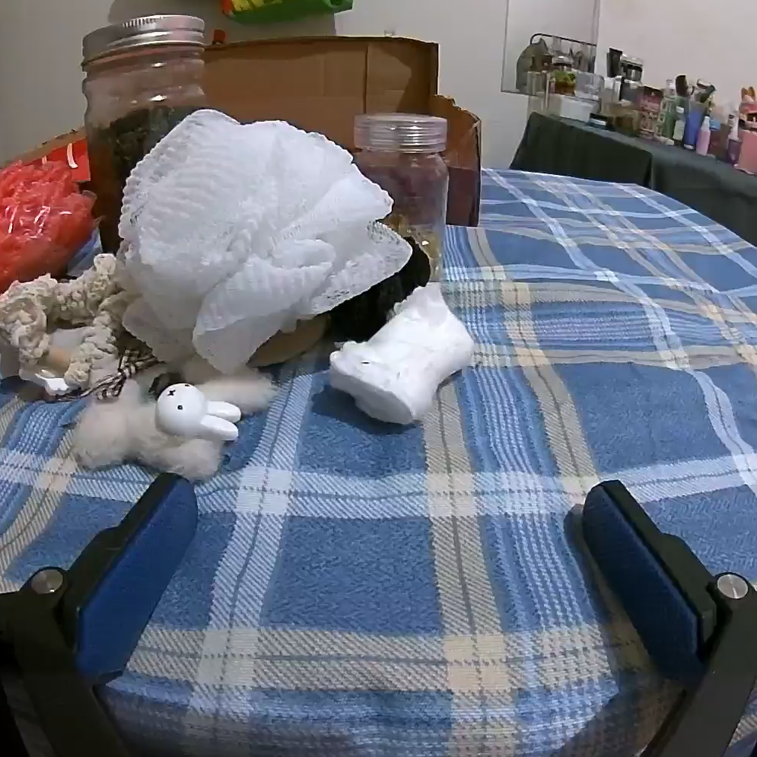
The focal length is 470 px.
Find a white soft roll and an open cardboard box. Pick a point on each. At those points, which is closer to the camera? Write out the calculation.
White soft roll: at (402, 359), depth ≈ 13.5 cm
Open cardboard box: at (332, 70), depth ≈ 45.0 cm
Comparison: 13.5 < 45.0
Closer: white soft roll
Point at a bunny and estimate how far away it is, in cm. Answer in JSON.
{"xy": [172, 427], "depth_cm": 10.9}
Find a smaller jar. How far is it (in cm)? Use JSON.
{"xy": [400, 176], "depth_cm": 18.4}
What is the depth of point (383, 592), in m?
0.09
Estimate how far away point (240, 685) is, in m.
0.07
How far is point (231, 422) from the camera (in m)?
0.12
